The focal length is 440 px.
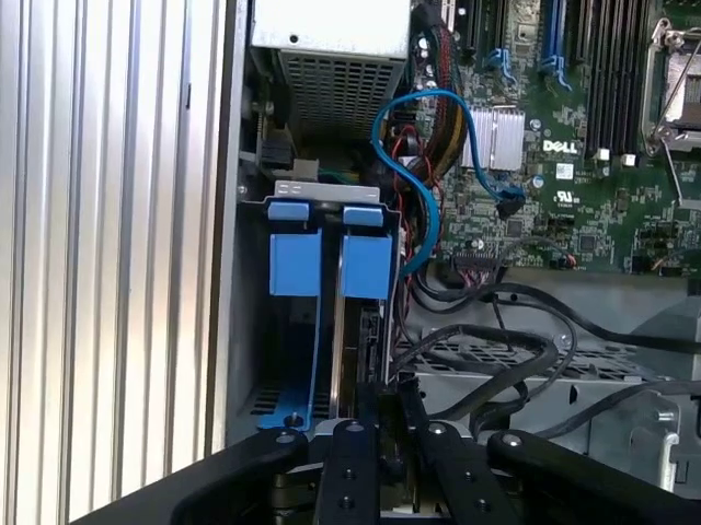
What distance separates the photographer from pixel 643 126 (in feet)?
1.066

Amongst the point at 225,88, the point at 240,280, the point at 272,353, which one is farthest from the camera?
the point at 272,353

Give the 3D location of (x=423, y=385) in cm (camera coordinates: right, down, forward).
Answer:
(4.2, 6.7, 24.6)

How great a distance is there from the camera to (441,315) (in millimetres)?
334

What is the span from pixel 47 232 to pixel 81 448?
0.545 feet

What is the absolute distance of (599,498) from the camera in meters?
0.081

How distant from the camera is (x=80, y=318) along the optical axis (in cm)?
32.4

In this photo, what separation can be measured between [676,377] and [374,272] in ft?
0.709

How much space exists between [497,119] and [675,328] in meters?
0.180

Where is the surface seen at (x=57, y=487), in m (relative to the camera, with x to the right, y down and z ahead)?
(-0.222, 0.166, 0.325)

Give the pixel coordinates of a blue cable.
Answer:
(433,216)

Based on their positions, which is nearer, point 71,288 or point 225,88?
point 225,88

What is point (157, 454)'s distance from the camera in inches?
13.08

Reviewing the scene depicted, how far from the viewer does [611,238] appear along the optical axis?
1.088ft

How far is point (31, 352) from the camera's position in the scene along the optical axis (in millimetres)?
322

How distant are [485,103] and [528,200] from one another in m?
0.079

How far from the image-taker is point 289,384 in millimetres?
272

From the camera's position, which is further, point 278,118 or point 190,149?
point 190,149
